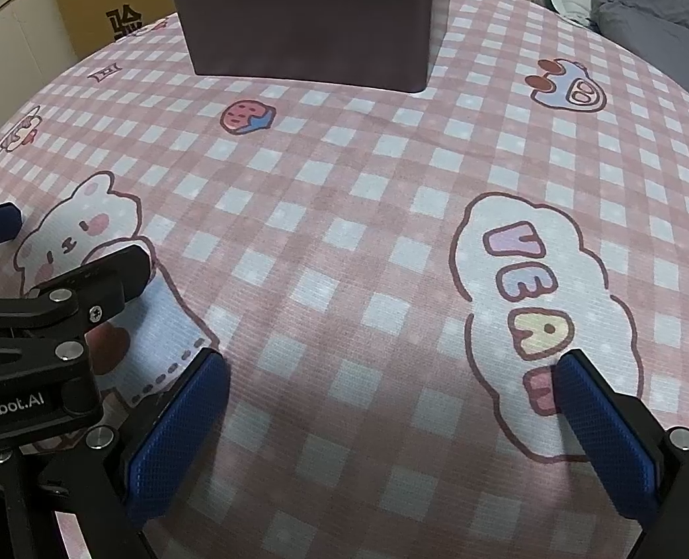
In this image, the depth of point <644, 123> is roughly 7 inches.
Measured from the camera, point <102, 396> is 5 inches away.
Comparing how far point <215, 37> and point <387, 30> are from the camera, the farther is point <215, 37>.
Straight-line distance, point <102, 396> to point <360, 211>: 4 inches.
The distance from the camera to point <360, 211> is 6 inches.
The camera is separated from point <104, 22> by 27 inches.
The distance from point <644, 123> to point <506, 348> is 6 inches.
